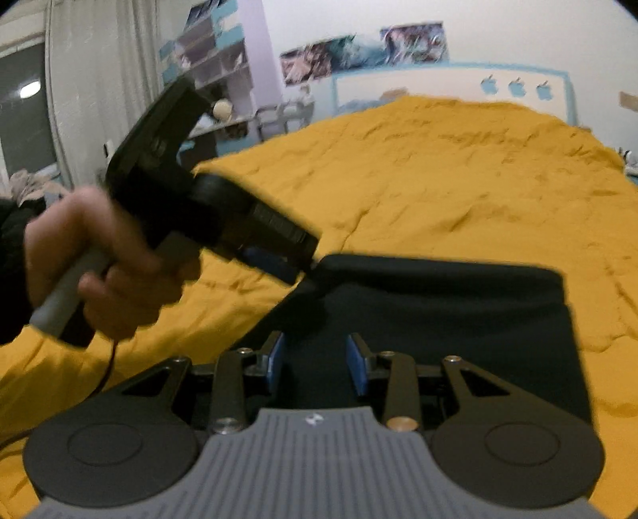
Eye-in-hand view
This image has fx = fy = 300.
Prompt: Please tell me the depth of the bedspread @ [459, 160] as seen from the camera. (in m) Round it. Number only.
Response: 0.7

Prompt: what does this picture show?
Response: A bedroom seen over a gripper, with a folded black cloth on a yellow-covered bed and a hand holding a black and grey device at the left.

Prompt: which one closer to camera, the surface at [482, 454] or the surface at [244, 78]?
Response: surface at [482, 454]

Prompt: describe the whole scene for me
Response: The camera looks over a grey and black gripper at a bed with a rumpled yellow cover and a folded piece of black fabric on it. A hand comes in from the left holding a black and grey device. Behind the bed are a white headboard with blue trim and apple shapes, pictures on the wall, shelves and a curtained window.

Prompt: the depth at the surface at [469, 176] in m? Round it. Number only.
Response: 0.6

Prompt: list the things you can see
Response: A bed with a yellow cover, folded black fabric, a hand with a black and grey handheld device, a cable, a gripper, shelves, a curtain, a window and wall pictures.

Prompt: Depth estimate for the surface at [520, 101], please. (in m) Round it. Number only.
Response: 1.2

